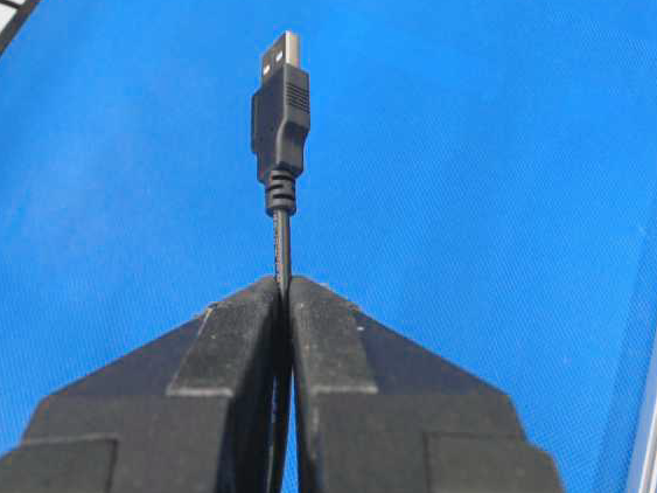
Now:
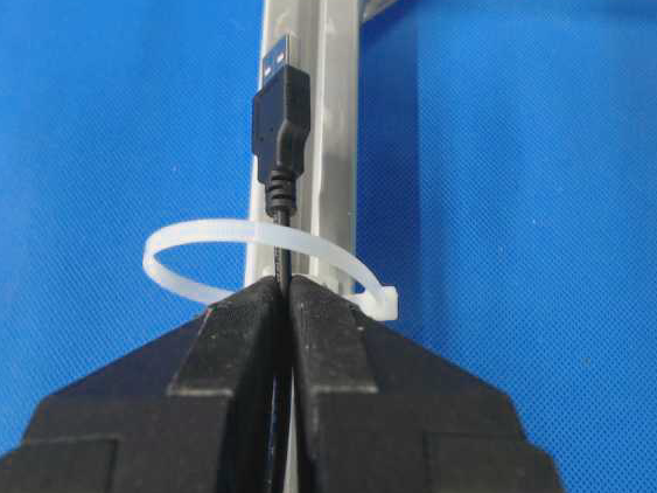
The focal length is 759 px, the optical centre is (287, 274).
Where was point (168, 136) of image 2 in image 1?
[568, 321]
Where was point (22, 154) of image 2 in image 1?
[427, 294]
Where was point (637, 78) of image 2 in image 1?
out of view
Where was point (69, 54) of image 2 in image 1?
[483, 204]
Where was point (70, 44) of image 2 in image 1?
[485, 195]
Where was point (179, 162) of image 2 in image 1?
[575, 352]
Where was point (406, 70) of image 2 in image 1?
out of view
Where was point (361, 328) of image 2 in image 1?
on the gripper
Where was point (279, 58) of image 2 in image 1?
moved
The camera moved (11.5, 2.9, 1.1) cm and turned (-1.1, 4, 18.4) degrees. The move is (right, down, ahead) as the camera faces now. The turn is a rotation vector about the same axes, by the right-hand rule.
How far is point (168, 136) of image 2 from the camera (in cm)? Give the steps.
Match in image 1: (568, 321)
Lens distortion: small
Without the rotation = (568, 321) rotated by (1.1, -4, -18.4) degrees = (508, 225)
Parallax in x = 508 - 168 = 340 px
Pixels from centre = 508 - 287 = 221 px
Depth = (focal length × move right - pixels from centre × move ahead) / parallax = (759 × 11.5 - 221 × 1.1) / 340 = (8728.5 - 243.1) / 340 = 8485.4 / 340 = 25.0 cm
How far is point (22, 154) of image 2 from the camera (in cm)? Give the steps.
Match in image 1: (427, 294)
Lens distortion: small
Without the rotation = (427, 294) rotated by (1.1, -4, -18.4) degrees = (371, 243)
Parallax in x = 371 - 22 = 349 px
Pixels from centre = 371 - 287 = 84 px
Depth = (focal length × move right - pixels from centre × move ahead) / parallax = (759 × 11.5 - 84 × 1.1) / 349 = (8728.5 - 92.4) / 349 = 8636.1 / 349 = 24.7 cm
